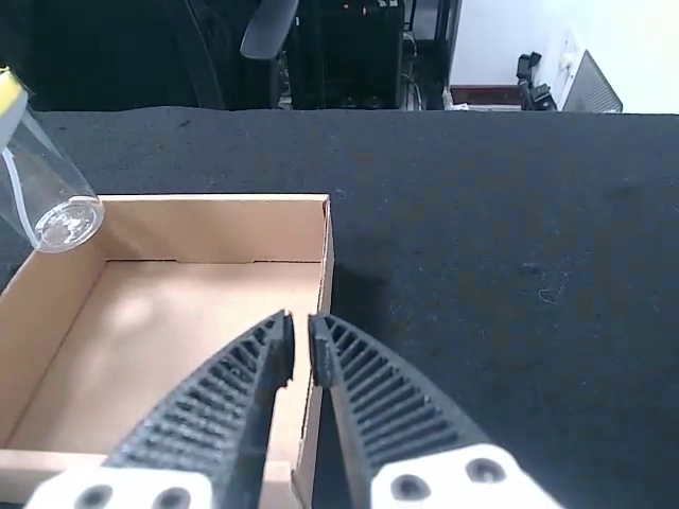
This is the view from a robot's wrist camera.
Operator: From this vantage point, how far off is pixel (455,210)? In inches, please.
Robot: 12.2in
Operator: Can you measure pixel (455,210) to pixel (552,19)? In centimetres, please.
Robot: 129.7cm
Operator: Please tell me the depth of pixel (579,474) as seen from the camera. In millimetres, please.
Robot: 204mm
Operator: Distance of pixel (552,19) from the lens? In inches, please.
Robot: 52.4in
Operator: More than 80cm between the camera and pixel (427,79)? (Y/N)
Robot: Y
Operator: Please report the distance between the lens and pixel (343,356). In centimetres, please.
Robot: 11.3cm
